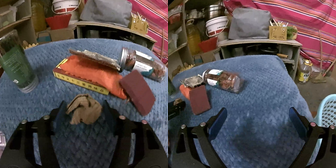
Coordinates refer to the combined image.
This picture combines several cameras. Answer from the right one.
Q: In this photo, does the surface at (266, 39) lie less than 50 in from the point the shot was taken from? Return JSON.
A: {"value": true}
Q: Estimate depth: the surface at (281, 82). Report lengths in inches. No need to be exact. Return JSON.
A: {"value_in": 9}
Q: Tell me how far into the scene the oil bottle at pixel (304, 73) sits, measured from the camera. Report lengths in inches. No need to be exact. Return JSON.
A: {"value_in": 33}
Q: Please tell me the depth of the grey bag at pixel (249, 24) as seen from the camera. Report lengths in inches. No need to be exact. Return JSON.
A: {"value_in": 23}
